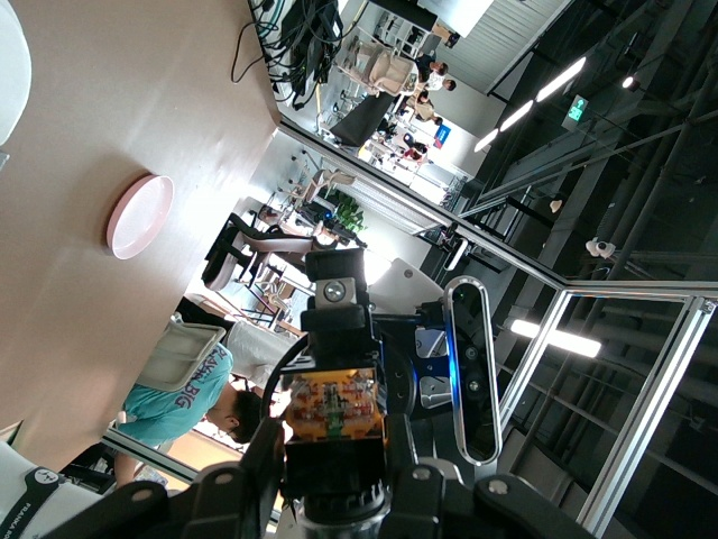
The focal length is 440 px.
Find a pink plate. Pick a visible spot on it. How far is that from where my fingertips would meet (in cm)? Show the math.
Where the fingertips would meet: at (335, 438), depth ≈ 16.4 cm
Pink plate: at (140, 212), depth ≈ 86.0 cm
Forward = object depth - fingertip depth = 86.0 - 16.4 = 69.6 cm
Right of the fingertips ≈ -43.1 cm
Down from the fingertips ≈ -18.5 cm
Total distance = √(forward² + right² + down²) = √(69.6² + (-43.1)² + (-18.5)²) = 83.9 cm
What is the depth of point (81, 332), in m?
0.913
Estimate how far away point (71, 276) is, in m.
0.762
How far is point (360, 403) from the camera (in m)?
0.162
